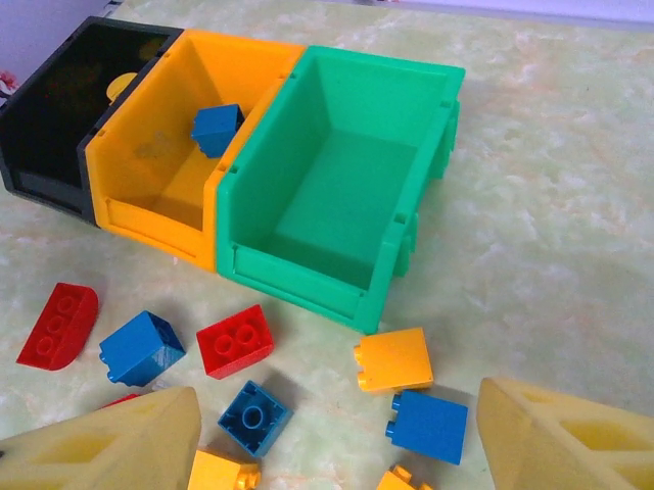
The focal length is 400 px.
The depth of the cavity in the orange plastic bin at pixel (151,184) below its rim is 0.076 m.
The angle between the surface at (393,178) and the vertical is 90°.
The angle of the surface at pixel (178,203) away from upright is 89°.
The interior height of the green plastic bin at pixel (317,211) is 0.076 m.
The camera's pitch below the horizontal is 61°.
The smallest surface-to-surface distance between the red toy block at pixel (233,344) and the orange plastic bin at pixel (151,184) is 0.035 m.
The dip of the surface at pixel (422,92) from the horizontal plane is 86°.
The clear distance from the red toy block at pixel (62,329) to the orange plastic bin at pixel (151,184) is 0.046 m.
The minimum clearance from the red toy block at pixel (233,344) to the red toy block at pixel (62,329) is 0.100 m.
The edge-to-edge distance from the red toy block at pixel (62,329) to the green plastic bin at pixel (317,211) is 0.110 m.
